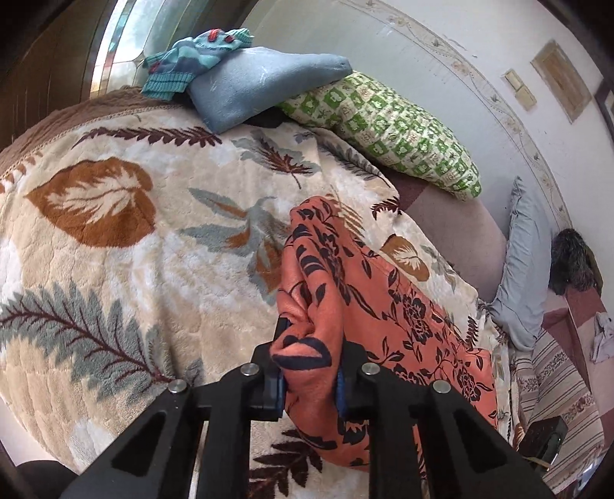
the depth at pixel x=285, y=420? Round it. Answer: 0.15 m.
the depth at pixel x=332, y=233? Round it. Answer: 0.26 m.
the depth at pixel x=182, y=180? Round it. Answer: 0.23 m.
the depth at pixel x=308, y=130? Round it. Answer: 0.47 m.
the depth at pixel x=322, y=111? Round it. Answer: 0.42 m.
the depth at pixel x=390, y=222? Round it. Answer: 0.47 m.
